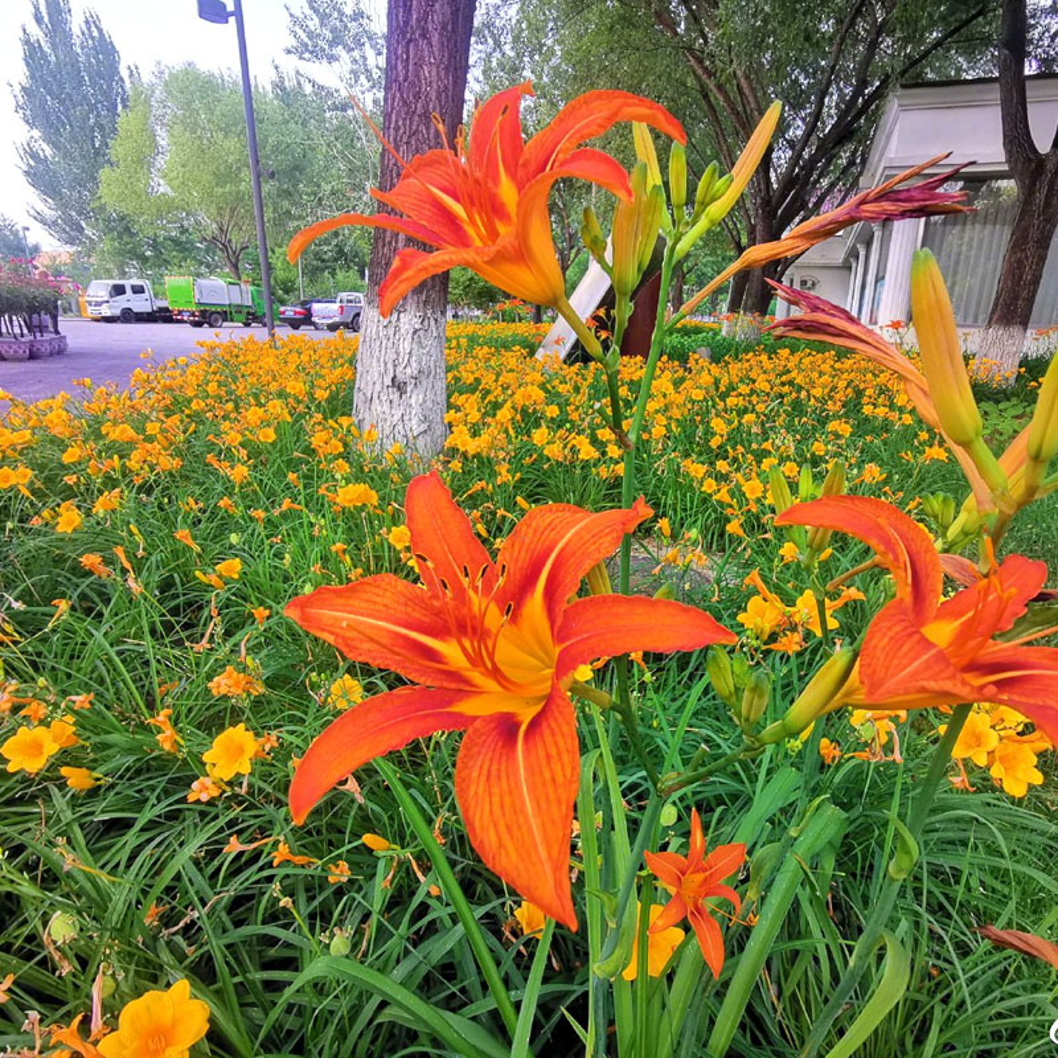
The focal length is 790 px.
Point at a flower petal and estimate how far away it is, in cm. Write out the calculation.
Pixel: (524, 800)
Edge pixels: (513, 713), (545, 914)
Apparent size = sqrt((545 - 513)^2 + (914 - 713)^2) = 204 px
True size ≈ 5.4 cm
Depth = focal length * true size / apparent size = 790 * 5.4 / 204 = 20.9 cm
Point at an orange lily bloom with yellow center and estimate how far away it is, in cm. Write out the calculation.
Pixel: (488, 672)
Edge pixels: (488, 866), (528, 513)
Apparent size = sqrt((528 - 488)^2 + (866 - 513)^2) = 355 px
True size ≈ 11.3 cm
Depth = focal length * true size / apparent size = 790 * 11.3 / 355 = 25.1 cm
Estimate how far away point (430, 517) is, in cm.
28.0
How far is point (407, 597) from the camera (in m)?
0.264
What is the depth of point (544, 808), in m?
0.201
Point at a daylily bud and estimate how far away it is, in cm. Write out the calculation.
Pixel: (942, 352)
Edge pixels: (918, 250), (966, 446)
Apparent size = sqrt((966 - 918)^2 + (446 - 250)^2) = 202 px
True size ≈ 5.8 cm
Depth = focal length * true size / apparent size = 790 * 5.8 / 202 = 22.7 cm
